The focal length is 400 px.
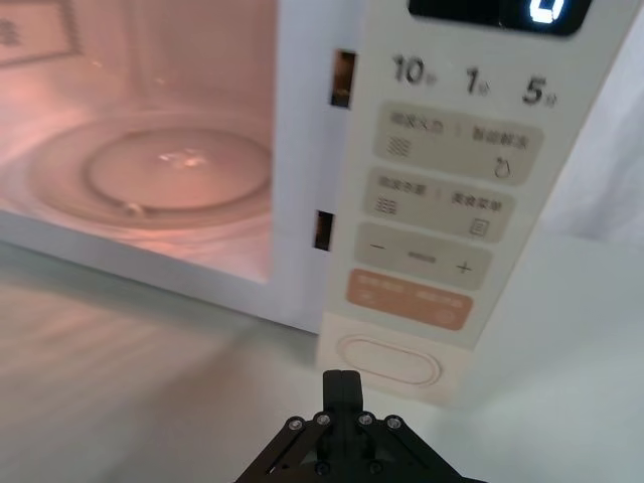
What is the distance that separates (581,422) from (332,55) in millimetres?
262

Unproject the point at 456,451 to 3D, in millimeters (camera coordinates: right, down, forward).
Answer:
(77, 118, 224)

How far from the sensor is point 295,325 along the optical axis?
0.262 meters

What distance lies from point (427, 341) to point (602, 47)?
0.140 meters

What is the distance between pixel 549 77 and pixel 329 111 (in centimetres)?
8.0

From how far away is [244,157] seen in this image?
1.279 feet

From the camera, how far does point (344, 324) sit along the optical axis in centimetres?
21.2

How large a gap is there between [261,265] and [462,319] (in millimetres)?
131

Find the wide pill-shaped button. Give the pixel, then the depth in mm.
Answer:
(386, 362), 218 mm

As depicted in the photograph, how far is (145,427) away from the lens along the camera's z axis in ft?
0.706

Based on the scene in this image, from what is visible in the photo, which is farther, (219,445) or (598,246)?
(598,246)

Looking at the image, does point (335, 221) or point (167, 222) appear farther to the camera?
point (167, 222)

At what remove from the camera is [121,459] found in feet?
0.659

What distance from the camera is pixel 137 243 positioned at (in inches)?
10.59

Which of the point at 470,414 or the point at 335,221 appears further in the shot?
the point at 470,414

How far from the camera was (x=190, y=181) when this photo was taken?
1.113 feet

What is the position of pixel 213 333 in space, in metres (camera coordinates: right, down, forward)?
(-0.074, 0.061, 0.272)

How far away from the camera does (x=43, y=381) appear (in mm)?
230
